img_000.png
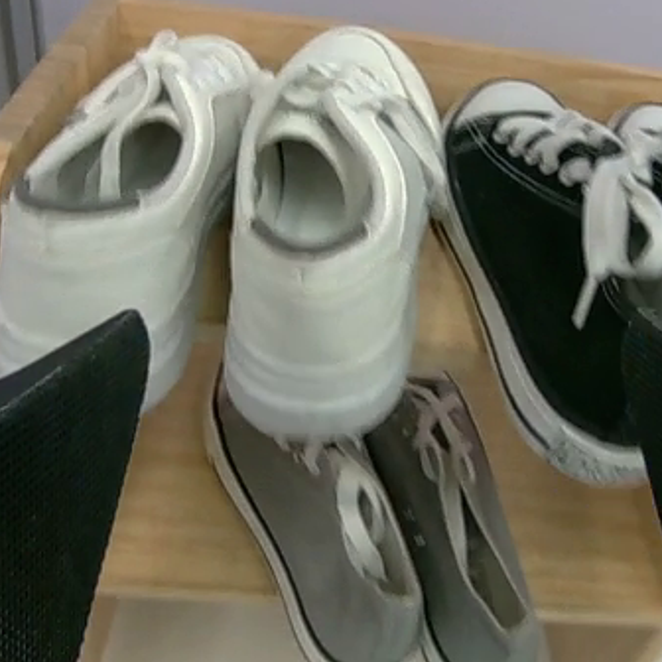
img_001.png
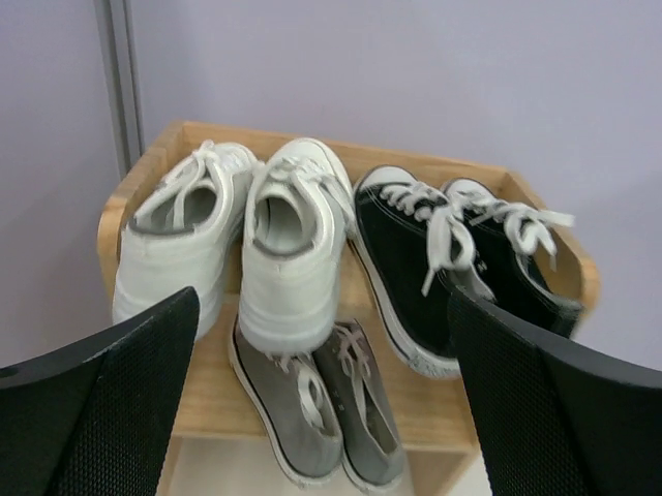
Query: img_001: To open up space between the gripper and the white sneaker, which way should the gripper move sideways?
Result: right
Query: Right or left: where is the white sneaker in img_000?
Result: left
